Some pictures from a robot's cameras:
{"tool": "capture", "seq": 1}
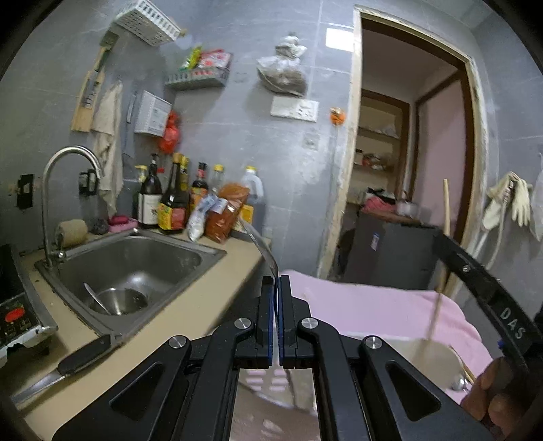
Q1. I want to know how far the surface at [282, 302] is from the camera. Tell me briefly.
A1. 9.9 centimetres or so.

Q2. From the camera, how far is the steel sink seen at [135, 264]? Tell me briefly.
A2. About 55.4 centimetres.

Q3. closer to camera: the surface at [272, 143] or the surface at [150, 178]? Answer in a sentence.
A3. It's the surface at [150, 178].

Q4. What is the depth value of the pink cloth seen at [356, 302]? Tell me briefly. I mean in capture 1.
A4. Roughly 39.7 centimetres.

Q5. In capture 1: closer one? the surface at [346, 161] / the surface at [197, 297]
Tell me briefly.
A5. The surface at [197, 297], by the look of it.

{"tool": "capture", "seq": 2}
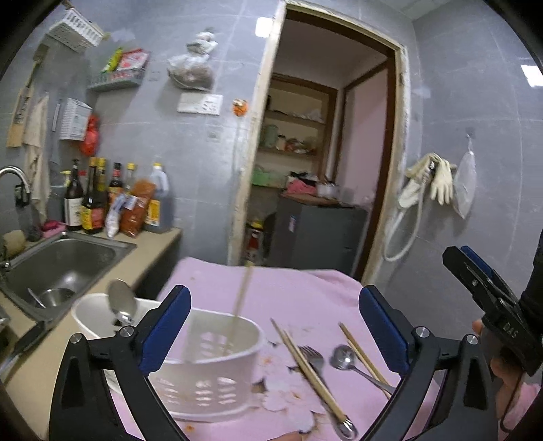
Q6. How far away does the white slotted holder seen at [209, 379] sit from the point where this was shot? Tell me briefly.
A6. Close to 13.4 centimetres.

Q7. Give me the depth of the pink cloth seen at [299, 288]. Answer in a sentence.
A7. The camera is 48.6 centimetres from the pink cloth seen at [299, 288].

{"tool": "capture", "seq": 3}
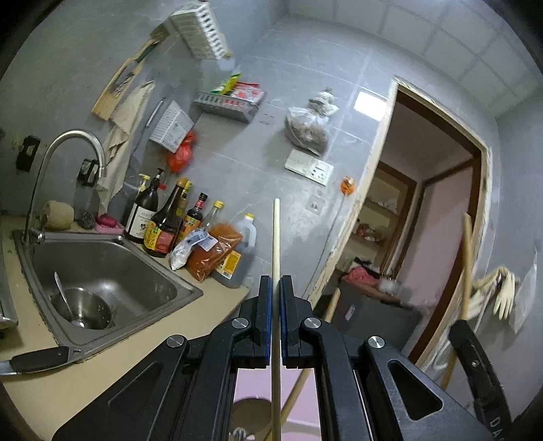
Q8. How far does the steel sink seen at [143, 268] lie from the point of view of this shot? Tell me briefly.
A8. About 51.0 centimetres from the camera.

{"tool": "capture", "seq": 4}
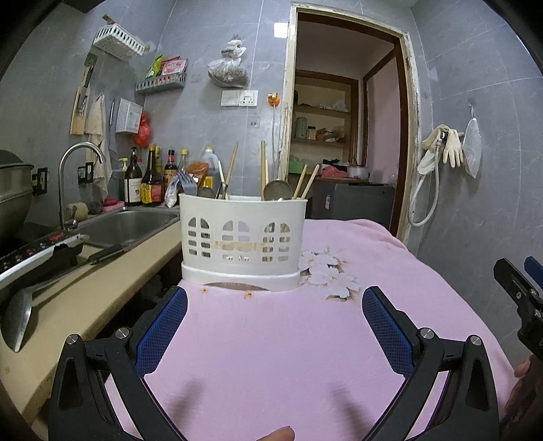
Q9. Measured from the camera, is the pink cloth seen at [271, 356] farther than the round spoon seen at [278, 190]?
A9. No

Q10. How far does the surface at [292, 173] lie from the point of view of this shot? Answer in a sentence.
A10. That's 207.2 centimetres.

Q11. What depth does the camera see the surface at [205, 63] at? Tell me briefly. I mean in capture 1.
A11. Maybe 60.4 centimetres.

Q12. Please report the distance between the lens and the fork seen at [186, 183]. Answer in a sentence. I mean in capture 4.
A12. Its depth is about 31.2 centimetres.

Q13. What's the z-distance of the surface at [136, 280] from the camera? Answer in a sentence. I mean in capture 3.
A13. It's about 50.2 centimetres away.

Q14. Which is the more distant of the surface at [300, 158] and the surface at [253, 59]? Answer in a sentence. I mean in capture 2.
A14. That would be the surface at [300, 158].

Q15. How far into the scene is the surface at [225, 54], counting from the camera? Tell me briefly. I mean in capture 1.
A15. Somewhere near 62.3 centimetres.

